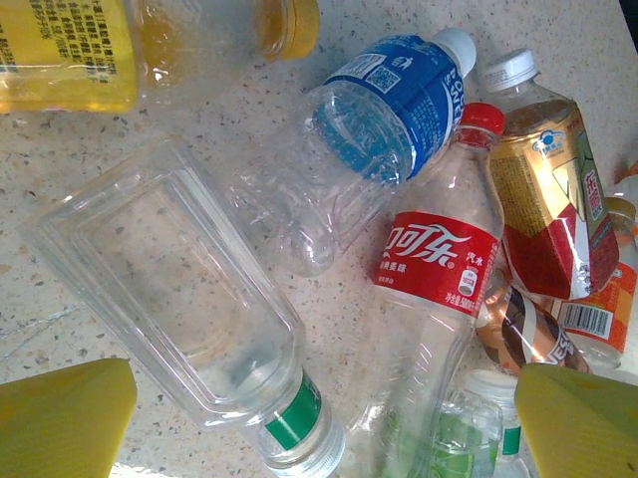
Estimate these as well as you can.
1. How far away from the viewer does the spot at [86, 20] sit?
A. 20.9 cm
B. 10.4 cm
B.
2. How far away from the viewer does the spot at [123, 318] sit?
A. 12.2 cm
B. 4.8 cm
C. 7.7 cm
A.
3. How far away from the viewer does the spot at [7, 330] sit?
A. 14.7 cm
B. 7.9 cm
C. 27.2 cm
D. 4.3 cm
A.
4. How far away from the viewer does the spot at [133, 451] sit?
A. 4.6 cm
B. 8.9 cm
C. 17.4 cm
C.
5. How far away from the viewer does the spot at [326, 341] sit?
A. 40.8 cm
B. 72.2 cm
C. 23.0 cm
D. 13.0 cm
C.
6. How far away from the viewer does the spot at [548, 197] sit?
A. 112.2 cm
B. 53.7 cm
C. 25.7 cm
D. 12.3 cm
C.
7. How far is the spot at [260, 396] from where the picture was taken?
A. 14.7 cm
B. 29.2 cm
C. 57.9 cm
A.
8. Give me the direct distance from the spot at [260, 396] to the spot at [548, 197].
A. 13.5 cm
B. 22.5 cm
B.
